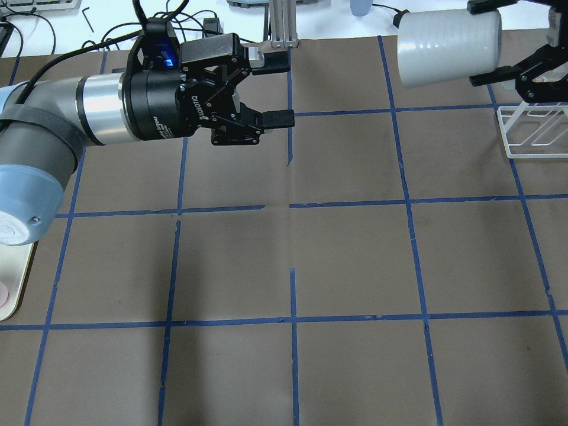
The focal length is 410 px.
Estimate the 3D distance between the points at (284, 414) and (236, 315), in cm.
19.4
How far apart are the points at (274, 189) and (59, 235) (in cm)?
47.2
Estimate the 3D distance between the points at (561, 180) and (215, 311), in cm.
76.5
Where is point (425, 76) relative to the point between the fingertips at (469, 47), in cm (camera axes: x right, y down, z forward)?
-3.9, 2.5, 0.9
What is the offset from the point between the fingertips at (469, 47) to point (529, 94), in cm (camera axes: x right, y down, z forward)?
5.8, 4.5, 0.2
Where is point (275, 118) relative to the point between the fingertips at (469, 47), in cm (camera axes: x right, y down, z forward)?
-18.6, 4.4, 10.0
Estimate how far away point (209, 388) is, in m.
0.745
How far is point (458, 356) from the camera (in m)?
0.743
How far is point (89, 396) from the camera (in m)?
0.747
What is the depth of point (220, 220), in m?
0.876
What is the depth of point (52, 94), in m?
0.427
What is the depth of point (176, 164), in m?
0.943
